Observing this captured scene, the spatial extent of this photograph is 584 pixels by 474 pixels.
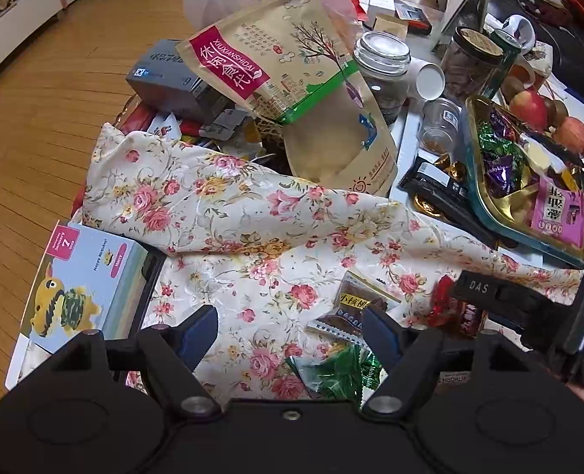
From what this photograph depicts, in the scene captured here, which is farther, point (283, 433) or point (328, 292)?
point (328, 292)

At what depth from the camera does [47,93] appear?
0.847 meters

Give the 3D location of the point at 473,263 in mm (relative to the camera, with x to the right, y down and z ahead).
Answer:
(193, 28, 300)

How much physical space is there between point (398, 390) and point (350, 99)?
285 millimetres

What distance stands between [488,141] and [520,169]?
0.171 feet

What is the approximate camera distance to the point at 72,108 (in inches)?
31.82

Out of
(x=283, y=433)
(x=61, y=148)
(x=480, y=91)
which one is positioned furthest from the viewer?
(x=61, y=148)

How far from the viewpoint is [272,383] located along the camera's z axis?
26.7cm

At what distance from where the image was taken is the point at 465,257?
0.966 ft

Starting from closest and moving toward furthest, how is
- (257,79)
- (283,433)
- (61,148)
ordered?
(283,433), (257,79), (61,148)

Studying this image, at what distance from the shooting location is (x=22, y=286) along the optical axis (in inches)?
22.66

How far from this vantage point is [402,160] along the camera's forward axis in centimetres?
36.2

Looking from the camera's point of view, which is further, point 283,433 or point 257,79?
point 257,79

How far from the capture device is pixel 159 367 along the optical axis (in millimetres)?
73

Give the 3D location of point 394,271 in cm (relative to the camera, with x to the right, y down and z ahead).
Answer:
(10.7, 3.7, 32.0)

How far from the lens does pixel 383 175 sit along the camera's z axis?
31.8 cm

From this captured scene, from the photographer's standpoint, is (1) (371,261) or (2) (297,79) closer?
(2) (297,79)

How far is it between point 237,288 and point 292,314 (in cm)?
5.8

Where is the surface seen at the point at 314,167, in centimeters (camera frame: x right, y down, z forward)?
(2.0, -6.2, 28.1)

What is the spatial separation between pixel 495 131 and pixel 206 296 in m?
0.386

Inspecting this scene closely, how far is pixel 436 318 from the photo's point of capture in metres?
0.285

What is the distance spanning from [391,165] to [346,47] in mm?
158

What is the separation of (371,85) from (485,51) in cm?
19.5
